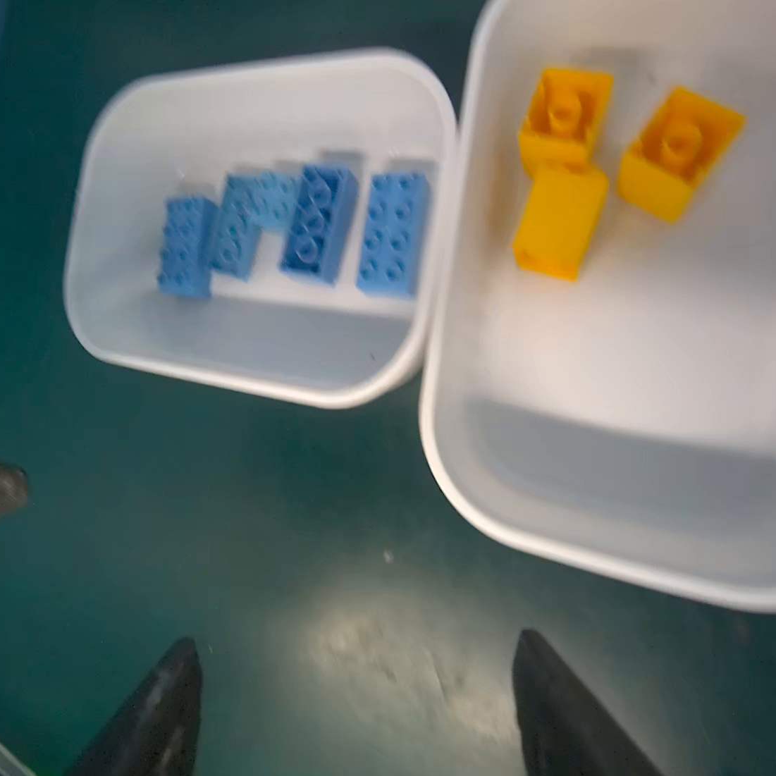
If the yellow brick at (566, 198) and the blue brick at (190, 213) swapped places, which way would the blue brick at (190, 213) have to move across the image, left or right?

Right.

If you ran a tape measure from the lens to each object, which of the yellow brick at (566, 198) or the blue brick at (190, 213) would give the smaller reading?

The yellow brick.

From the camera's angle, does the blue brick at (190, 213) head right if it's pushed at the blue lego at (326, 198)?

Yes.

In a camera frame with z pointing forward, is the z-offset from the yellow brick at (566, 198) to the blue brick at (190, 213) negative or positive?

Positive.

Which way would you flick the yellow brick at (566, 198), right or left from the camera's view, to shrink its gap to the blue lego at (326, 198)?

Left.

